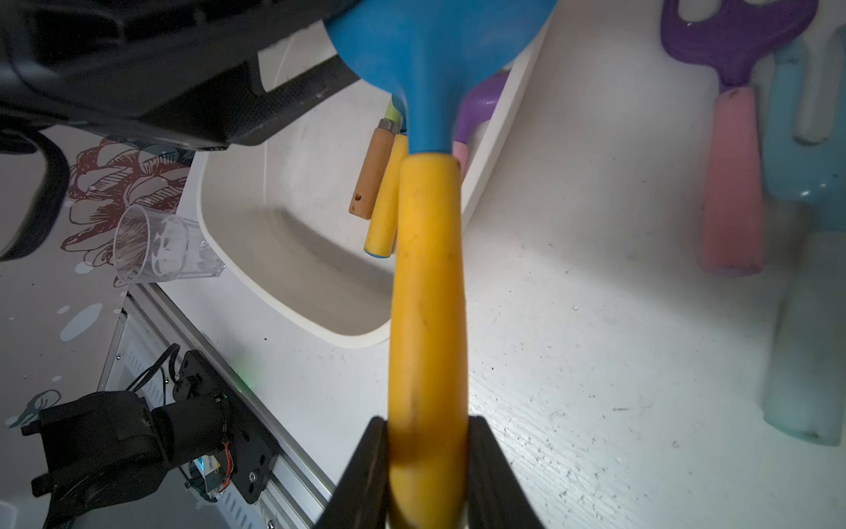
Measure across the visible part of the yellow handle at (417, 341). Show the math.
Physical size: about 2.0 cm
Edges: (390, 341), (465, 341)
Apparent size = 465 - 390 = 75 px
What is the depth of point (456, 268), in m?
0.077
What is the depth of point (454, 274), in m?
0.076
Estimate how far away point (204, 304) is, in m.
0.401
